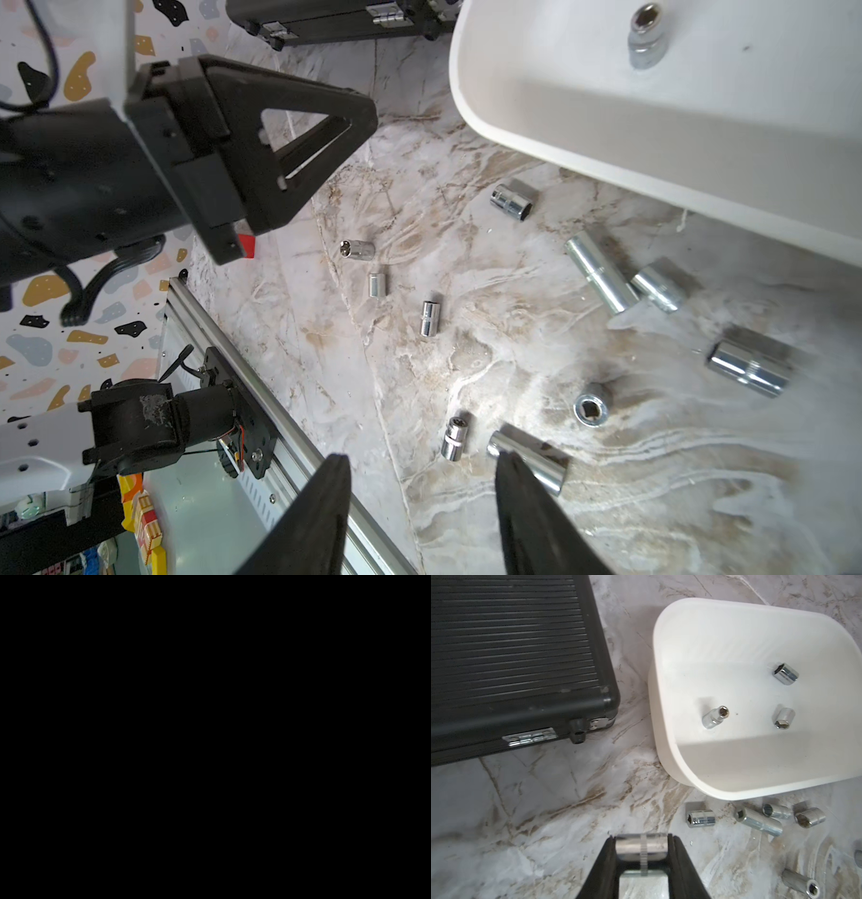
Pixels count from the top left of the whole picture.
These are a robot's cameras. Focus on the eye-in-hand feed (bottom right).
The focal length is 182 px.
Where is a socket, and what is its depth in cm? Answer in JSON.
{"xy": [630, 852], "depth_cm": 8.6}
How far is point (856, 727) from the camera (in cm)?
20.4
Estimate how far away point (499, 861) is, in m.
0.15
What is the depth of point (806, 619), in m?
0.20
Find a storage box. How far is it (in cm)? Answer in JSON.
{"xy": [751, 771], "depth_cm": 21.1}
